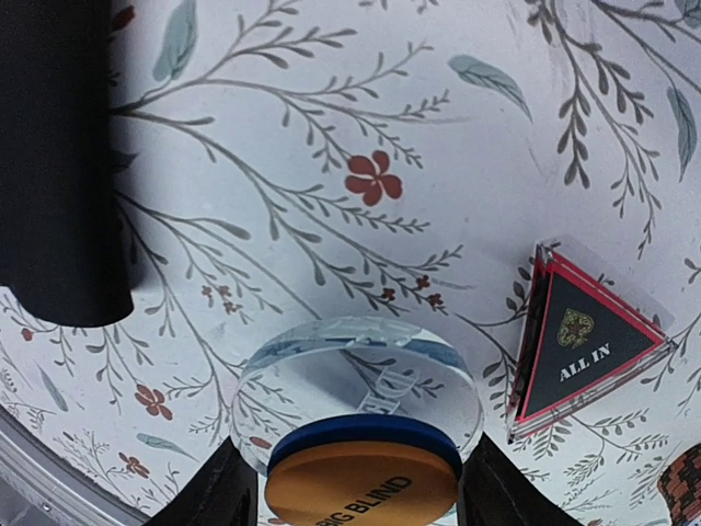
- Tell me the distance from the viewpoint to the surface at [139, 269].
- 10.8 centimetres, roughly.
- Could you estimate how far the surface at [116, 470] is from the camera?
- Somewhere near 15.8 centimetres.
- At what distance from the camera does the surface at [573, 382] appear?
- Close to 9.9 centimetres.
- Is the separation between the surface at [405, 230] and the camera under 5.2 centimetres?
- No.
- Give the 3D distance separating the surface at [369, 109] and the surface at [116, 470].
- 21.8 centimetres or so.
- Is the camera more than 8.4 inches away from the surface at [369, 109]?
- No.
